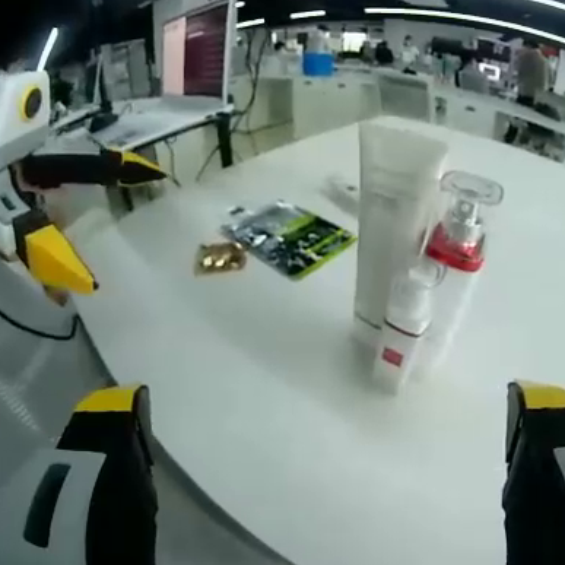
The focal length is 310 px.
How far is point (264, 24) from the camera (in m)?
4.236
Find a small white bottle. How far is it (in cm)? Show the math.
Position in the image: (408, 321)
Edge pixels: (383, 323), (425, 333)
Size in pixels = √((425 - 383)² + (333 - 323)²) = 43 px
Physical size ≈ 2.7 cm
Distance from the camera = focal length · physical size / size in pixels = 310 · 2.7 / 43 = 19.5 cm
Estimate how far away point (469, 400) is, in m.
0.222
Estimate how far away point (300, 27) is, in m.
4.422
